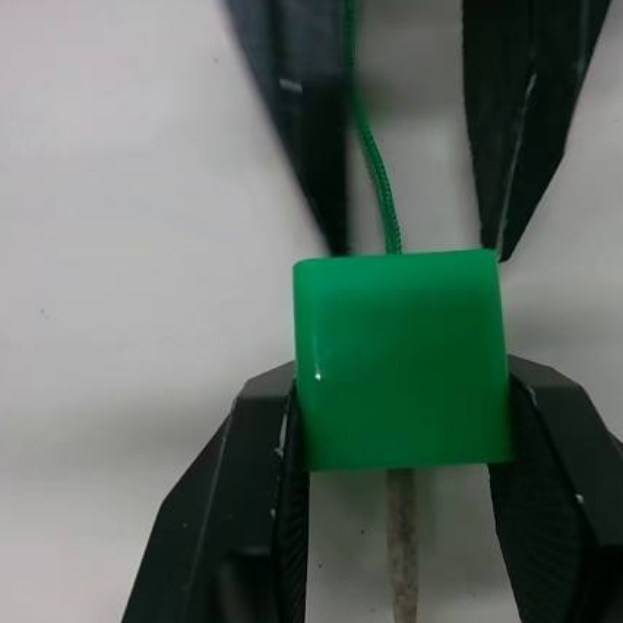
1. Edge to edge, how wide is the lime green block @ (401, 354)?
0.028 m.
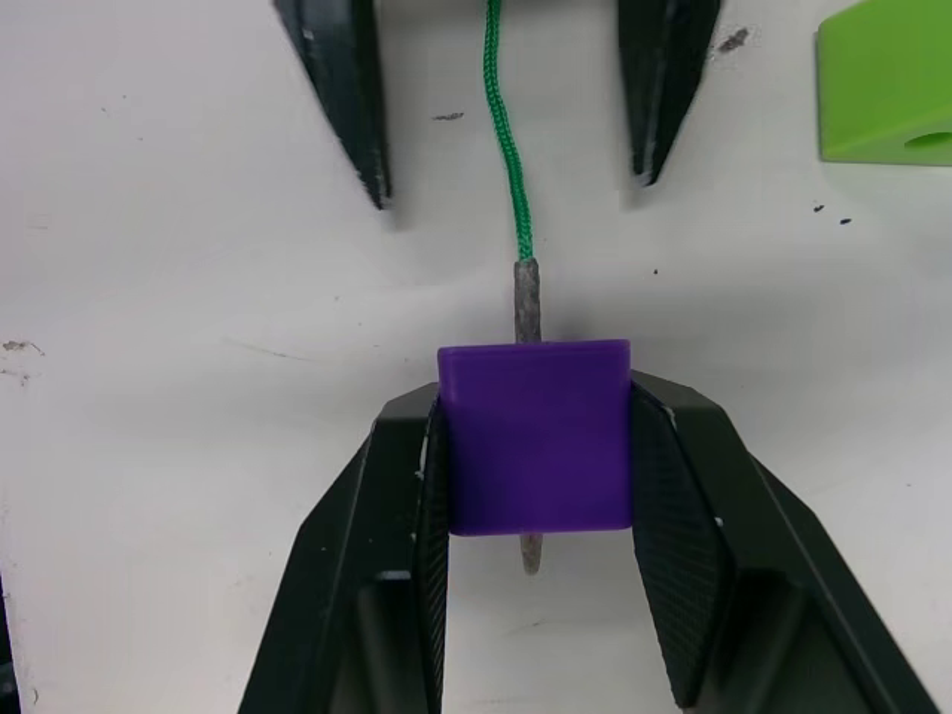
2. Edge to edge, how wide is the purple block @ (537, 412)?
0.026 m.
